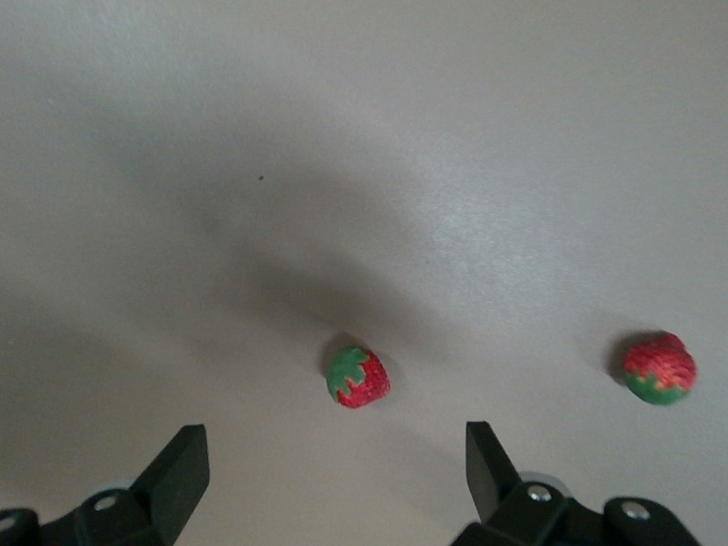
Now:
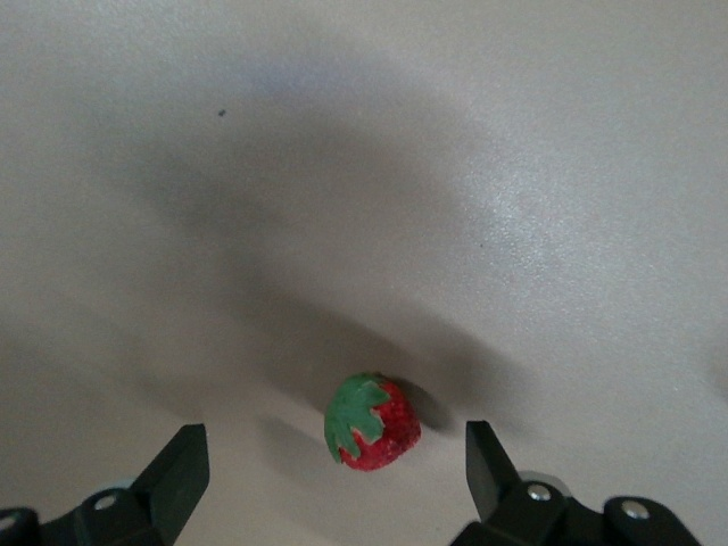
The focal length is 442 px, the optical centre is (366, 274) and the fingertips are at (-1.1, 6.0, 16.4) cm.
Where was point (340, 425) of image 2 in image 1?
[337, 377]
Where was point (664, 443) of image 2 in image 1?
[549, 391]
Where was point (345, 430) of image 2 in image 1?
[340, 380]
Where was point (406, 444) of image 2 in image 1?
[380, 389]
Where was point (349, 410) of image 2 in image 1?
[343, 366]
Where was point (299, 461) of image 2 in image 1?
[308, 401]
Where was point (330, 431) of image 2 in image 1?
[331, 381]
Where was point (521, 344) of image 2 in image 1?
[455, 326]
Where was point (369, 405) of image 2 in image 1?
[356, 363]
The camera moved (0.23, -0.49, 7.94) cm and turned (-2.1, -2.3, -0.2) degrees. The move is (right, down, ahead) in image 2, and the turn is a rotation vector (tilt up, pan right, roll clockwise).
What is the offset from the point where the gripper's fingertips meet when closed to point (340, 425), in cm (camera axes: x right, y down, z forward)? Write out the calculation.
In image 1: (337, 377)
Lens distortion: small
Without the rotation = (337, 377) rotated by (2.1, 2.3, 0.2) degrees = (355, 360)
Shift in y = 360 - 425 = -65 px
Pixels from centre = 360 - 274 = 86 px
Depth = (focal length · move down - pixels from centre · move ahead) / shift = (442 · (-0.49) - 86 · 7.94) / (-65) = (-216.58 - 682.84) / (-65) = -899.42 / (-65) = 13.8 cm
Right of the camera = (x - centre x) · depth / focal length = (340 - 366) · 13.8 / 442 = -0.8 cm
Down from the camera = (y - centre y) · depth / focal length = (425 - 274) · 13.8 / 442 = 4.7 cm
From the fingertips = (right, down, depth) - fingertips = (-0.8, 4.7, 13.8) - (-1.1, 6.0, 16.4) = (0.3, -1.3, -2.6) cm
Between the fingers? maybe
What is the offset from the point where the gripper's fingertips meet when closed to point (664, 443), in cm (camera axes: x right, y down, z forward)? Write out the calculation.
In image 1: (549, 391)
Lens distortion: small
Without the rotation = (549, 391) rotated by (2.1, 2.3, 0.2) degrees = (568, 376)
Shift in x = 568 - 664 = -96 px
Pixels from centre = 568 - 366 = 202 px
Depth = (focal length · move right - pixels from centre · move ahead) / shift = (442 · 0.23 - 202 · 7.94) / (-96) = (101.66 - 1603.88) / (-96) = -1502.22 / (-96) = 15.6 cm
Right of the camera ≈ 10.7 cm
Down from the camera ≈ 6.0 cm
From the fingertips = (right, down, depth) - fingertips = (10.7, 6.0, 15.6) - (-1.1, 6.0, 16.4) = (11.8, 0.0, -0.8) cm
Between the fingers? no
